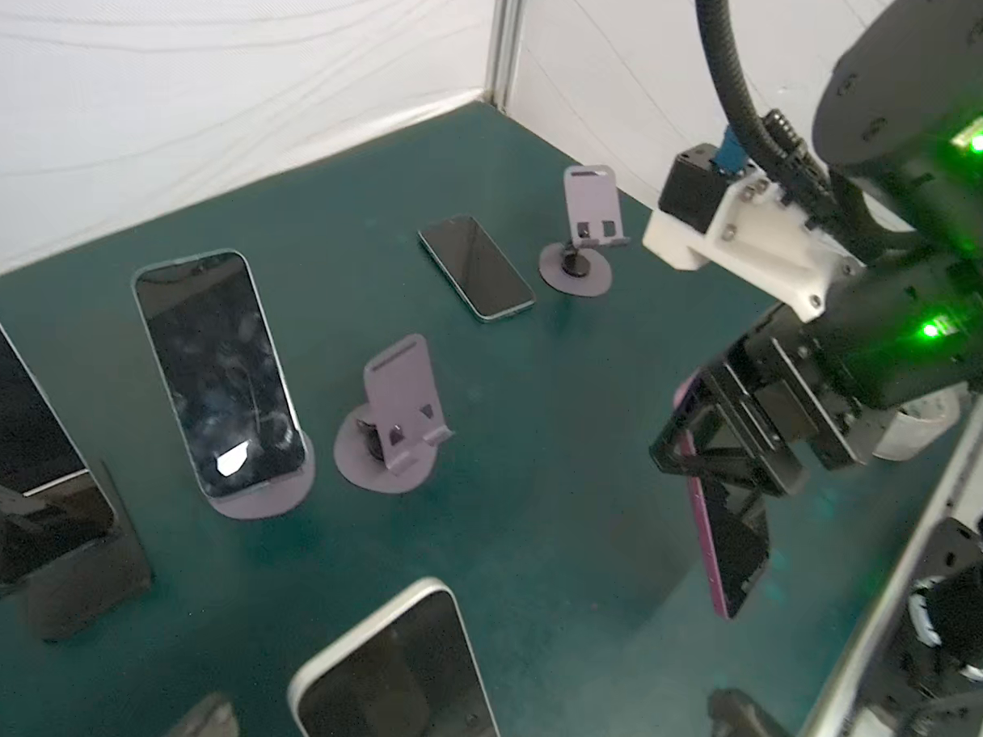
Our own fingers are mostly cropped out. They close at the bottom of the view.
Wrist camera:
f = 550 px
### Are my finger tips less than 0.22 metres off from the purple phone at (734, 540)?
No

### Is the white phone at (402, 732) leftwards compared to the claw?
Yes

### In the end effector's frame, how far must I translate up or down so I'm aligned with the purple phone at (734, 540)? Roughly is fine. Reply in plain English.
Move the gripper 0.12 metres down.

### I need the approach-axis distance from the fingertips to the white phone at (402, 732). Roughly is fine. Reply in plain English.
Close to 0.09 metres.

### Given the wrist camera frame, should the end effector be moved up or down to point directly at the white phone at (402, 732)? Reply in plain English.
Move down in the image.

